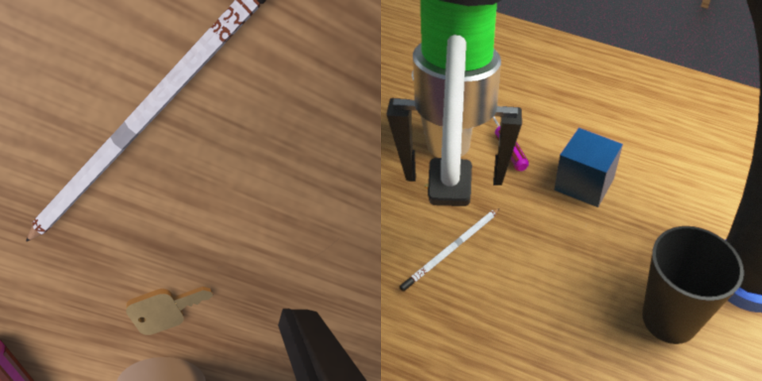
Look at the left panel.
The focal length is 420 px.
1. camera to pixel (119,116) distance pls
15.8cm.
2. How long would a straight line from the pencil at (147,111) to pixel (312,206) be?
8.7cm.
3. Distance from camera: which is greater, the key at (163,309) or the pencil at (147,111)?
The key.
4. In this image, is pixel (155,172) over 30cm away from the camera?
No.
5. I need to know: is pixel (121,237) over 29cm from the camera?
No.
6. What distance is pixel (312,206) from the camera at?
19.2cm.
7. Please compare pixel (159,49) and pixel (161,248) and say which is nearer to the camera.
Pixel (159,49).
